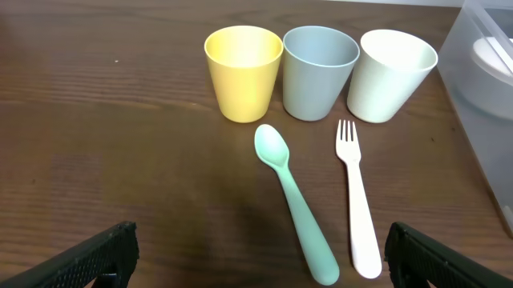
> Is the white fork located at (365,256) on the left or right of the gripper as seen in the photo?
right
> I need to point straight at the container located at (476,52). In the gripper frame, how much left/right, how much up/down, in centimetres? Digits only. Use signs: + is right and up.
24.0, 3.9
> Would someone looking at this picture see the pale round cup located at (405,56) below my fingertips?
no
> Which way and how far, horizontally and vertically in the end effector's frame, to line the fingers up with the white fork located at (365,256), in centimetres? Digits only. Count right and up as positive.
8.5, -9.5
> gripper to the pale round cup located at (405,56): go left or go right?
right
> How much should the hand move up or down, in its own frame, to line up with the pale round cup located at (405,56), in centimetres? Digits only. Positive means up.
3.4
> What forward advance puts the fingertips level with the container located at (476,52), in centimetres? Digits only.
22.8
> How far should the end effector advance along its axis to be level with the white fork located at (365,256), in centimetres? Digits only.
7.2
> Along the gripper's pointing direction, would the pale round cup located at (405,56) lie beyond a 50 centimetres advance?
no
